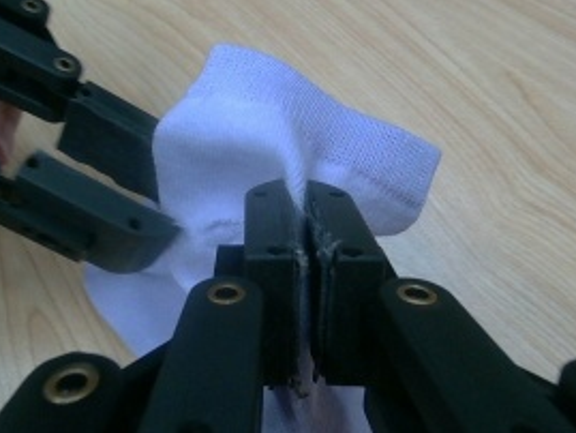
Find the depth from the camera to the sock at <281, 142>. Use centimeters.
10.1 centimeters

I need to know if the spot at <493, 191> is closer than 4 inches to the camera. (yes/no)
No

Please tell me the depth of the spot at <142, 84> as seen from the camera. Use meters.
0.227 meters

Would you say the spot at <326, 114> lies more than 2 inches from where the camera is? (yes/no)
Yes

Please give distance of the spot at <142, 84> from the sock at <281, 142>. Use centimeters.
15.3 centimeters

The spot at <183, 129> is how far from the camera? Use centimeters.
9.8 centimeters

